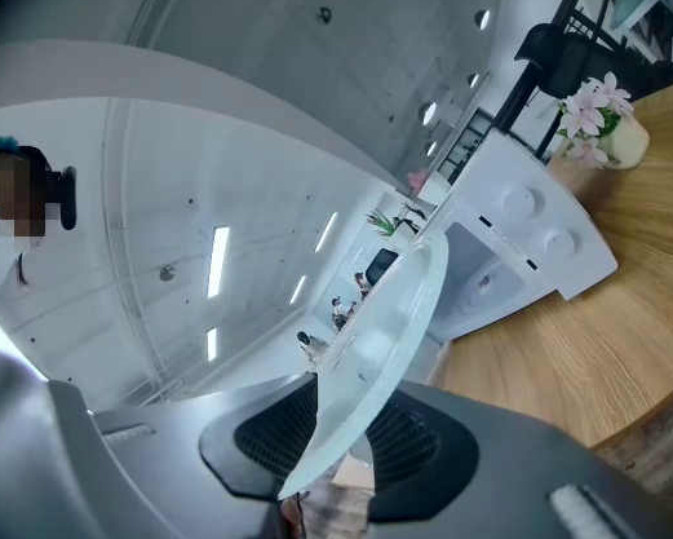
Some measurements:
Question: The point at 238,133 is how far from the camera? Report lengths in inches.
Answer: 87.9 inches.

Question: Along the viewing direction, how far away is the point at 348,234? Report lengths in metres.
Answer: 5.590 metres.

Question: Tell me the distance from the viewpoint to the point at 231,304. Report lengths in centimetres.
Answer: 425.2 centimetres.

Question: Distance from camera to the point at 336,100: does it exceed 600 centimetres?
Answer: No.

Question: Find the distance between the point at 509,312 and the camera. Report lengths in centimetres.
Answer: 28.9 centimetres.

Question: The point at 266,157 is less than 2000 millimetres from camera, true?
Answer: No.

